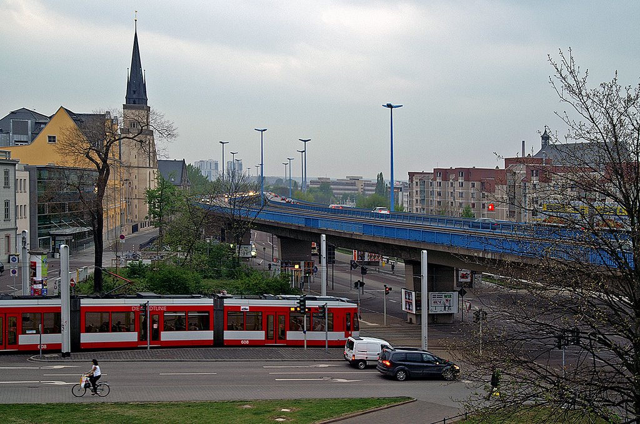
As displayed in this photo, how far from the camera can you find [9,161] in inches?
2466

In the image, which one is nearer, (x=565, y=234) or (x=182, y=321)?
(x=565, y=234)

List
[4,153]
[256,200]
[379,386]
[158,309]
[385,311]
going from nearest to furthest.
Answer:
[379,386], [158,309], [385,311], [4,153], [256,200]

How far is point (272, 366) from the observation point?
31.1 m

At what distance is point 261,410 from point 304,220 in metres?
37.9

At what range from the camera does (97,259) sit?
45.0m

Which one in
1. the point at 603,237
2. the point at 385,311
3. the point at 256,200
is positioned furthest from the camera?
the point at 256,200

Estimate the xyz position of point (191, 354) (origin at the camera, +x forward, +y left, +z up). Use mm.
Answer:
(32688, 6029, -6674)

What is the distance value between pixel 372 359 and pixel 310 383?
5066mm

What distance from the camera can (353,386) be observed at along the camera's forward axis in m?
27.1

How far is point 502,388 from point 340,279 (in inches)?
2385

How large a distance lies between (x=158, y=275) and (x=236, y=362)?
15333 mm

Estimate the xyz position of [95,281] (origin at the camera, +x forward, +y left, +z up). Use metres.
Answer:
(45.22, 14.55, -4.48)

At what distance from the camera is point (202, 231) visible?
226 ft

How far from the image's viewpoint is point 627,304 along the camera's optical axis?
1316 cm

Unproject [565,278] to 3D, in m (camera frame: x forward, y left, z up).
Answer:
(13.33, -4.69, -1.27)

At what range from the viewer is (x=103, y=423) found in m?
19.8

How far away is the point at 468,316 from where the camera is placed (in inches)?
1939

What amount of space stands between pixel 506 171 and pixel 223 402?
1243cm

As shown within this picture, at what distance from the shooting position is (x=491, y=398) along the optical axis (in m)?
13.9

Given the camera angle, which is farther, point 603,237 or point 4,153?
point 4,153

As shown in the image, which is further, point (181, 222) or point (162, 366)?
point (181, 222)

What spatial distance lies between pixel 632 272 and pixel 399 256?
33.5m
